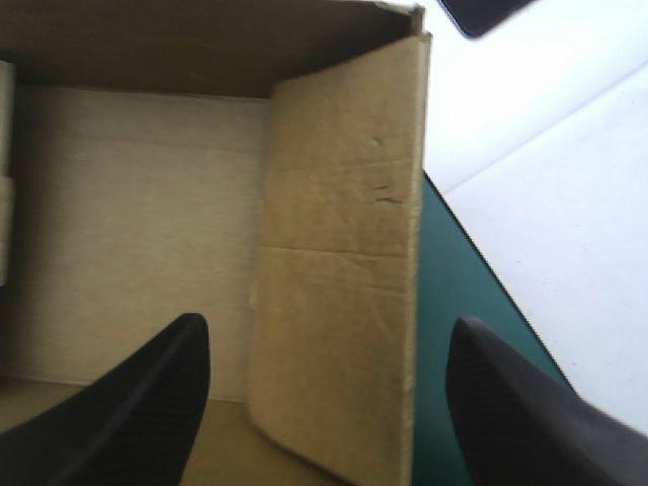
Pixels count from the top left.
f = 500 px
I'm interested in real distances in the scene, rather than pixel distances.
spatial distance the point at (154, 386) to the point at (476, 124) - 10 in.
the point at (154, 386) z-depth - 3 in.
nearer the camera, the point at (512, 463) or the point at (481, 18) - The point at (512, 463).
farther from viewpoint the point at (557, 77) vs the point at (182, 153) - The point at (557, 77).
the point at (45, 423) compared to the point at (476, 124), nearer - The point at (45, 423).
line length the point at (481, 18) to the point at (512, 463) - 11 in.
